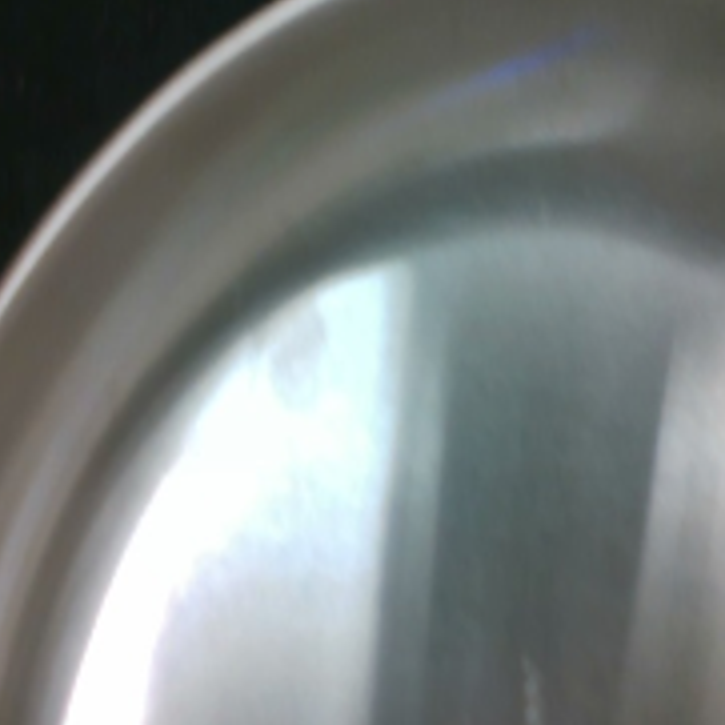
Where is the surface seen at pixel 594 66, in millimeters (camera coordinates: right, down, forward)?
(28, -24, 120)

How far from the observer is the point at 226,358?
12.3 centimetres

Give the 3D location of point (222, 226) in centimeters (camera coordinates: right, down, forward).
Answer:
(-1.7, -1.1, 12.2)

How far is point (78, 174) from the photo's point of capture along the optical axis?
124 millimetres

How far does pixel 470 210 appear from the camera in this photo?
12.2 cm

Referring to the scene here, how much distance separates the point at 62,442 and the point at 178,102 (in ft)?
0.102

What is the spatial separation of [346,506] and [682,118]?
52mm

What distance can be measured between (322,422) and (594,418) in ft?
0.111

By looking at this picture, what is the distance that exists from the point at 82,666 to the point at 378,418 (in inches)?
1.65

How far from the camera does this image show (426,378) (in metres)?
0.122

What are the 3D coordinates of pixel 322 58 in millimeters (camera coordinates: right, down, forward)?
(-5, -25, 119)

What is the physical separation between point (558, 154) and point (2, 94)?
0.228 ft

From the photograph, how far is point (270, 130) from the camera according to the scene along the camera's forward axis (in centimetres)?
12.0

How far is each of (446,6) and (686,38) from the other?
0.029 m

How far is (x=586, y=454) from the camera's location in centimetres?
12.1

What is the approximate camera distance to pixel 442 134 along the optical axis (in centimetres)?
12.1

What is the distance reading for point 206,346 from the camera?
12.3 cm

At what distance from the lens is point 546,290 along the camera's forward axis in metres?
0.121
